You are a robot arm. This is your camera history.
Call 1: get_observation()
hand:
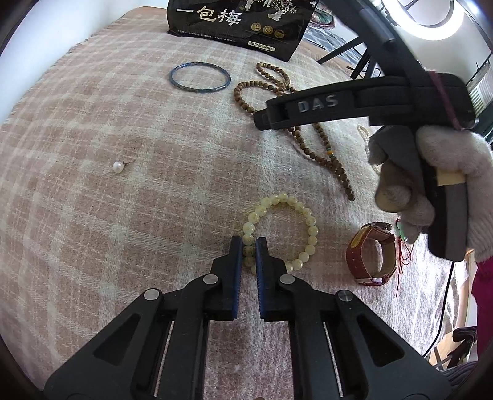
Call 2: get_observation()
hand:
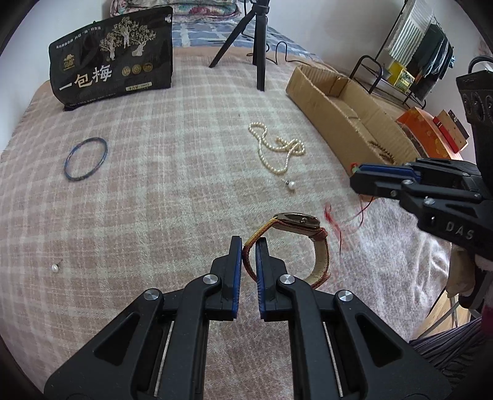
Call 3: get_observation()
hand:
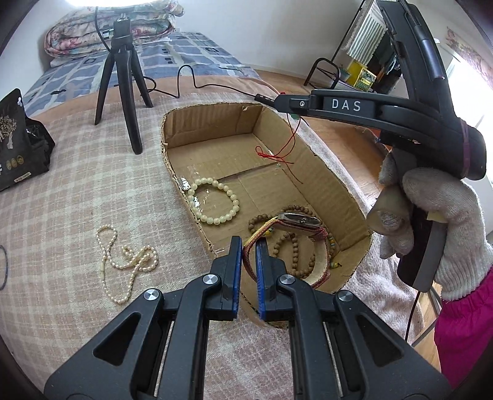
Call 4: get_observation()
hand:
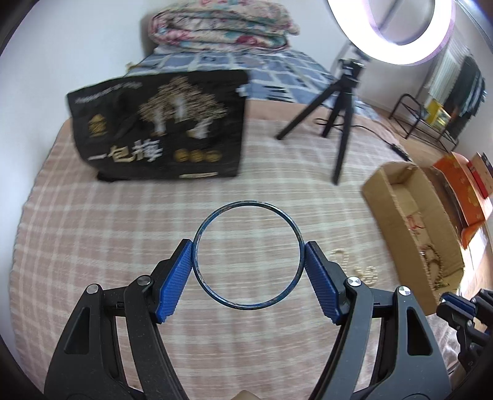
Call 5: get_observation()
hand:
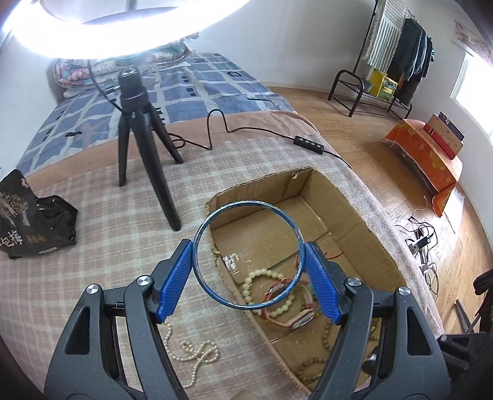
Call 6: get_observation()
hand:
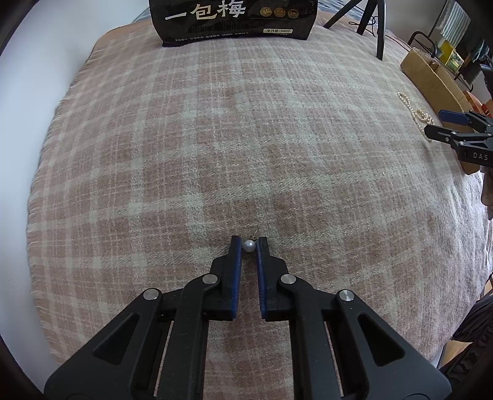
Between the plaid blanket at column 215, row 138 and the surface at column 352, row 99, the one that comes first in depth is the plaid blanket at column 215, row 138.
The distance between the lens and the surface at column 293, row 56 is 19.2cm.
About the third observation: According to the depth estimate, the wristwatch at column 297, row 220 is 11.8cm from the camera.
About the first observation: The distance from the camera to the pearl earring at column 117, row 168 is 11.2cm.
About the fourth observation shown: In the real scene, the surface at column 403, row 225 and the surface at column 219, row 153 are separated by 29.8cm, point to point.
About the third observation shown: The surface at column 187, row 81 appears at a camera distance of 39.7cm.
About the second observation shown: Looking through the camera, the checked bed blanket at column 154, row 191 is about 17.5cm away.
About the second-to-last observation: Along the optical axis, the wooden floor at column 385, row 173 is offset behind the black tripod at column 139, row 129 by 81.3cm.
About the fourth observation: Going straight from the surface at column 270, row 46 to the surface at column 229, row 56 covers 22.6cm.
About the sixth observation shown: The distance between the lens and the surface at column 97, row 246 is 11.4cm.
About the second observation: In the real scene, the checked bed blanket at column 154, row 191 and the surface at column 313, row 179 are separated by 18.4cm, point to point.
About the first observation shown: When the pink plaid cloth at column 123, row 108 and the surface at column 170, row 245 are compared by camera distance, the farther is the pink plaid cloth at column 123, row 108.
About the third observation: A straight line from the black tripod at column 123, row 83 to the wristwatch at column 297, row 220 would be 26.6cm long.
